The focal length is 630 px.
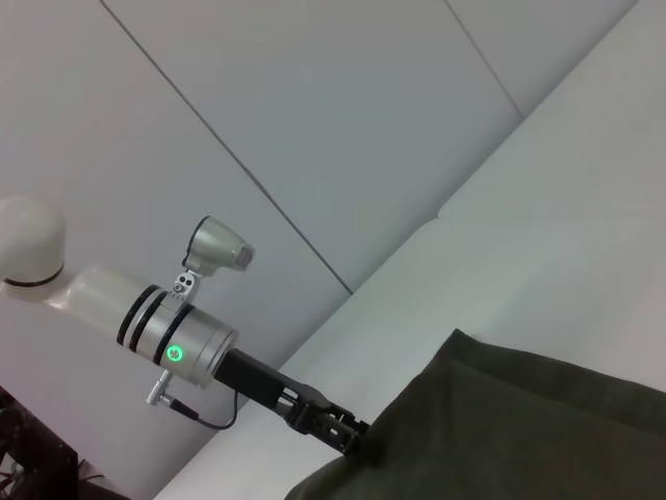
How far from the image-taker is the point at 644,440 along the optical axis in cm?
37.3

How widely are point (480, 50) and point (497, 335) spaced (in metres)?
0.542

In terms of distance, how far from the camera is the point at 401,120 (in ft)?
2.992

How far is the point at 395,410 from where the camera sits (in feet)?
1.835

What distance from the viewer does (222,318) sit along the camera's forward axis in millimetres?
845

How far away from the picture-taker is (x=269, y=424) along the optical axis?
2.423 feet

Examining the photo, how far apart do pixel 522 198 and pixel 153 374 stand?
511 millimetres

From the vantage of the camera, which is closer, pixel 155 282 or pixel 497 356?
pixel 497 356

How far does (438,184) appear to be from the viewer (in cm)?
93.8

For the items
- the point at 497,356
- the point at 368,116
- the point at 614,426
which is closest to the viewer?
the point at 614,426

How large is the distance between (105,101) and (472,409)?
1.892 ft

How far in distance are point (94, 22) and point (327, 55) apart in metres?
0.297

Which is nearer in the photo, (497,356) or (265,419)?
(497,356)

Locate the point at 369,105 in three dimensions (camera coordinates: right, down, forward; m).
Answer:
(0.044, -0.208, 0.895)

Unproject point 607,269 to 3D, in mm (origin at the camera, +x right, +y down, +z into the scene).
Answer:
(223, 14, 529)

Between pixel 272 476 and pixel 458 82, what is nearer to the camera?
pixel 272 476

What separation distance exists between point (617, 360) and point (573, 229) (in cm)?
20.3

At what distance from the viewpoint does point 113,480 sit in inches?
31.73

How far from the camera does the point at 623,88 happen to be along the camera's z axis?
2.633ft

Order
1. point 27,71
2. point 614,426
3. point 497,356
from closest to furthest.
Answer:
point 614,426, point 497,356, point 27,71

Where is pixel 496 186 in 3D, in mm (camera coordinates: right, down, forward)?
(207, -86, 830)

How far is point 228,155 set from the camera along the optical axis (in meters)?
0.835

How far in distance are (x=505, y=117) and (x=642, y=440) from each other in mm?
679
